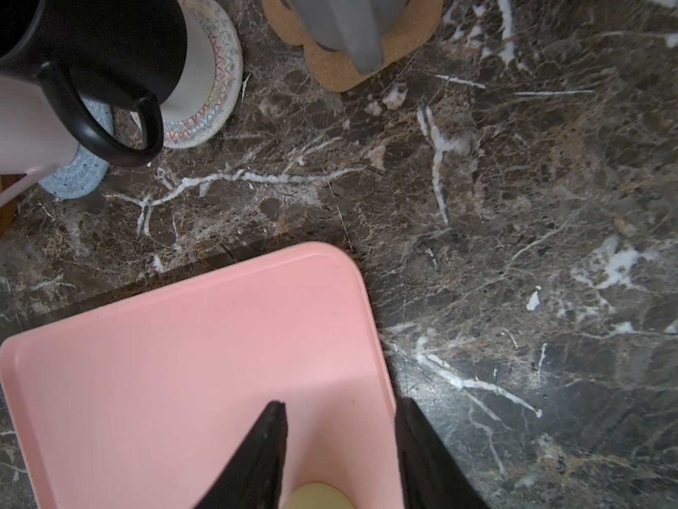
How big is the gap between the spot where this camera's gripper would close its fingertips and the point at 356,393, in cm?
11.9

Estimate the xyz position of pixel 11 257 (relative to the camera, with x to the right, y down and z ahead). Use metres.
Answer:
(-0.328, 0.003, 0.289)

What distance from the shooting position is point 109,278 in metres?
0.26

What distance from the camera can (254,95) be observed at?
8.17 inches

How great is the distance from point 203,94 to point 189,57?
0.03 meters

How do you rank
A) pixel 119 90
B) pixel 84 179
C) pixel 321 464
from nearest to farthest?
pixel 119 90
pixel 321 464
pixel 84 179

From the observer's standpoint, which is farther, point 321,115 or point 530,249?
point 321,115

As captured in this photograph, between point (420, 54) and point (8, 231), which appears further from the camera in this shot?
point (8, 231)

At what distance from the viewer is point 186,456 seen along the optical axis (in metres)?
0.25

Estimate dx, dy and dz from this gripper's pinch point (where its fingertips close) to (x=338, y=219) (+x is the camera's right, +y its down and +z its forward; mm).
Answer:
(0, -72, 106)

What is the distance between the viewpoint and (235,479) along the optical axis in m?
0.06

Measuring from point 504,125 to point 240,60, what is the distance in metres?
0.18

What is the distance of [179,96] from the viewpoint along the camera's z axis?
18.7 cm

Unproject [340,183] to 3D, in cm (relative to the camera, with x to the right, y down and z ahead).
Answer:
(0.2, -4.6, 19.8)

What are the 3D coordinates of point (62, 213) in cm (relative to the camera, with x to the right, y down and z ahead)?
(-25.6, -3.5, 26.6)

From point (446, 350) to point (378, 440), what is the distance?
0.261ft

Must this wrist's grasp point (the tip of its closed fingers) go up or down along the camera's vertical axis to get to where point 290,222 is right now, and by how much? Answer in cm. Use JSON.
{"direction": "up", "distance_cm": 7.1}

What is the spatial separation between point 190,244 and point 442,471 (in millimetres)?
229

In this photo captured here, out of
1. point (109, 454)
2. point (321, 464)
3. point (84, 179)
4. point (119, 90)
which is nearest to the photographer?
point (119, 90)

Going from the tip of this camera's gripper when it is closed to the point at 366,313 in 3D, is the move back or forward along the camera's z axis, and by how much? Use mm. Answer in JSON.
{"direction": "forward", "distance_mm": 98}

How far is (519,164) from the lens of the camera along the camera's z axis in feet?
0.55

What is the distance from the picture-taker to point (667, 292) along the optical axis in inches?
6.15

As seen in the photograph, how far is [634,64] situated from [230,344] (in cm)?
30.4

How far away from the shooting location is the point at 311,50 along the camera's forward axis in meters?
0.19

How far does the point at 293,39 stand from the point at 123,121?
0.16 m

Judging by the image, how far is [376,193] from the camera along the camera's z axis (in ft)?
0.63

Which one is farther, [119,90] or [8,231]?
[8,231]
